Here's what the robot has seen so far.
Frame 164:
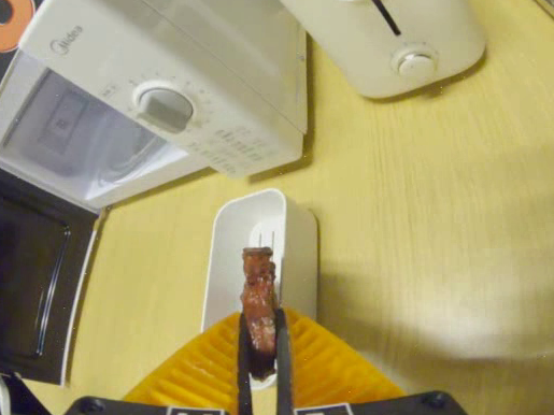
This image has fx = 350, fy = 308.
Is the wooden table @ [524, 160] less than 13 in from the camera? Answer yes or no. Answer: Yes
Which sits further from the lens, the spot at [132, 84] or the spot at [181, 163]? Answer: The spot at [181, 163]
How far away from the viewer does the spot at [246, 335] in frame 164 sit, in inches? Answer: 4.9 in
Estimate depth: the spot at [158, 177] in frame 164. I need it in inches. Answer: 15.7 in
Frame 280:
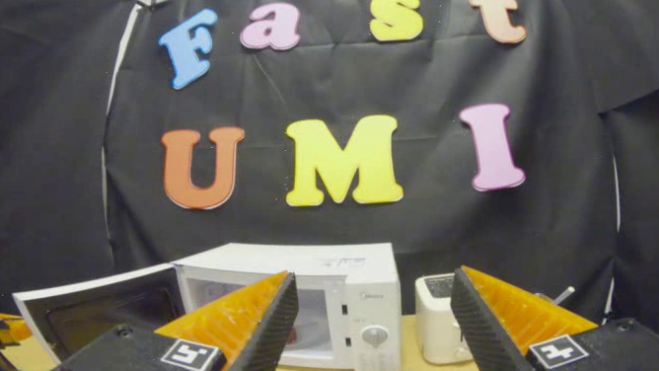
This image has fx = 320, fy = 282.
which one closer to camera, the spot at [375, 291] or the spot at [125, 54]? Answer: The spot at [375, 291]
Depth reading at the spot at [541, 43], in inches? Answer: 32.6 in
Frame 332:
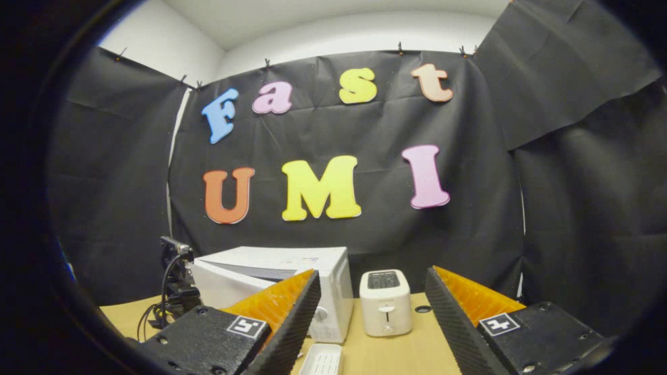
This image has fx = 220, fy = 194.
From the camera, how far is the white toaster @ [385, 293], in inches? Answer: 18.2 in
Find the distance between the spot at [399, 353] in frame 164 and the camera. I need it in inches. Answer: 7.4 in
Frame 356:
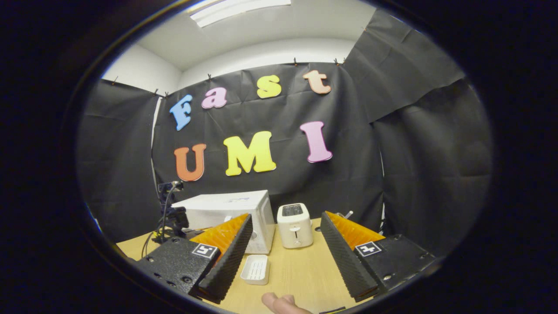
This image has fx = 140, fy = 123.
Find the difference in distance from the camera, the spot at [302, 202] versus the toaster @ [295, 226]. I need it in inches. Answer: 15.8 in
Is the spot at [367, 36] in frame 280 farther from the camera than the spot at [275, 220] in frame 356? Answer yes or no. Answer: Yes
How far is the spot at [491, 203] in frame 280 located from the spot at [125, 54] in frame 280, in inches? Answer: 58.5 in
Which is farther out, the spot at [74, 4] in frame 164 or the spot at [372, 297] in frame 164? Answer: The spot at [372, 297] in frame 164
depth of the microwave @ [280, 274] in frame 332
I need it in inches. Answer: 18.9 in
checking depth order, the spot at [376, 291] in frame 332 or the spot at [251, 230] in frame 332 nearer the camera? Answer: The spot at [376, 291] in frame 332
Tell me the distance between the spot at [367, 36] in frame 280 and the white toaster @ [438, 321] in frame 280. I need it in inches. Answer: 39.6 in
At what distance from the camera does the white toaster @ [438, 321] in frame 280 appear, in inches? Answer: 20.0 in
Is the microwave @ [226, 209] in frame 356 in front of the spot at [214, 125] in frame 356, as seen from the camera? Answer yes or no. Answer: Yes
